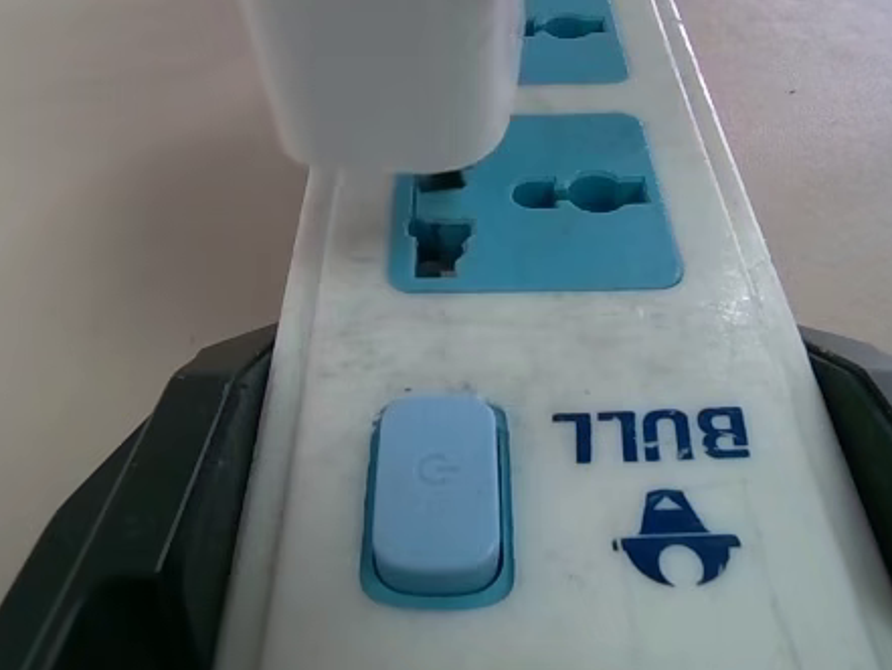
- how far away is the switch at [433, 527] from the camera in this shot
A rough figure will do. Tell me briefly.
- The switch at [433, 527] is at a depth of 3 inches.
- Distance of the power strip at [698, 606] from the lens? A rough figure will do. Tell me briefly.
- The power strip at [698, 606] appears at a camera distance of 3 inches.
